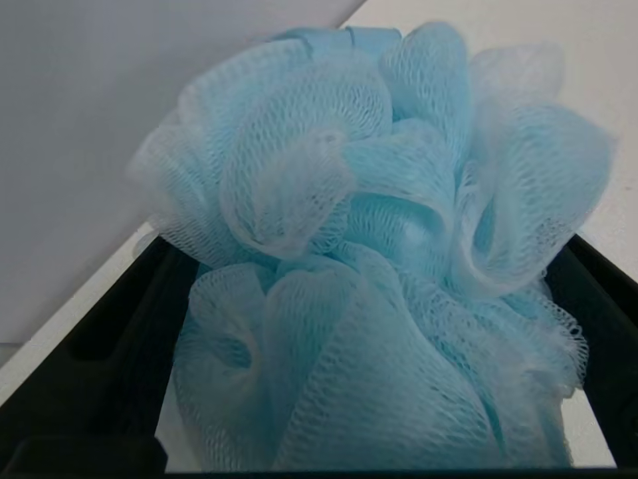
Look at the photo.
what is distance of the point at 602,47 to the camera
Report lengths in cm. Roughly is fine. It's 18 cm away.
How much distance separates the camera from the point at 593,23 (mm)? Around 184 mm.
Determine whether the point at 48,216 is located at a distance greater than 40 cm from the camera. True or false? False
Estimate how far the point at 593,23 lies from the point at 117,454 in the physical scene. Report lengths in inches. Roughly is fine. I'd say 9 in.
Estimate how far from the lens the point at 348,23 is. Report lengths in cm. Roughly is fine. It's 20 cm away.
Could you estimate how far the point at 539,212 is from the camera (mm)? Around 78 mm.
